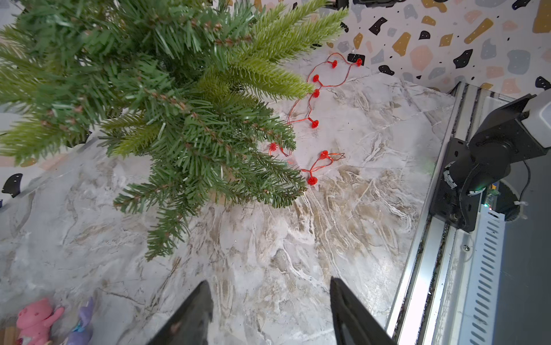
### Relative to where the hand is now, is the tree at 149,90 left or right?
left

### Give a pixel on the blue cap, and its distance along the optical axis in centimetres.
no blue cap in this image

